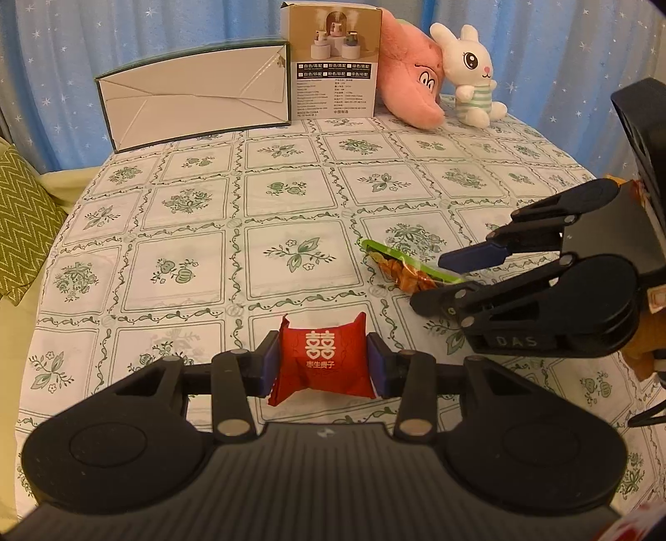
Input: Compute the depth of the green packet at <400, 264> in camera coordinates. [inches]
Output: 8.2 inches
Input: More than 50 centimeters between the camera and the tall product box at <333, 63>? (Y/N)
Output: N
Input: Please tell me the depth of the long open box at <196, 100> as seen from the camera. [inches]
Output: 13.9 inches
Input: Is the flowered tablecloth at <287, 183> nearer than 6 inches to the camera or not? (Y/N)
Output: N
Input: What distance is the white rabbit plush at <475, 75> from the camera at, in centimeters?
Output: 39.2 centimeters
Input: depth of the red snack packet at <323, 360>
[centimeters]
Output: 13.5 centimeters
